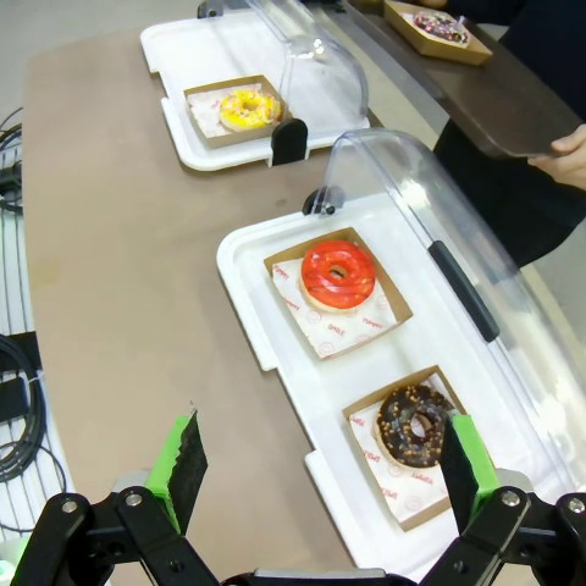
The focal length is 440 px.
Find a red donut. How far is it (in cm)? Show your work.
Position in the image: (338, 271)
Edges: (302, 275), (375, 275)
Apparent size = 375 − 302 = 73 px
Actual size ≈ 8.7 cm
Depth = focal length × actual size ÷ apparent size = 440 × 8.7 ÷ 73 = 52.4 cm
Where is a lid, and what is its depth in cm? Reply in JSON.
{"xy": [381, 164], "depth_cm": 41.1}
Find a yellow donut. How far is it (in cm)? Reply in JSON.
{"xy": [245, 109], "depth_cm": 64.0}
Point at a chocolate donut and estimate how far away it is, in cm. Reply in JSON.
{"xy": [414, 451], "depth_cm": 43.4}
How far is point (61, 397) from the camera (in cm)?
43.3
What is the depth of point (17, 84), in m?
1.777
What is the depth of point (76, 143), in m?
0.601
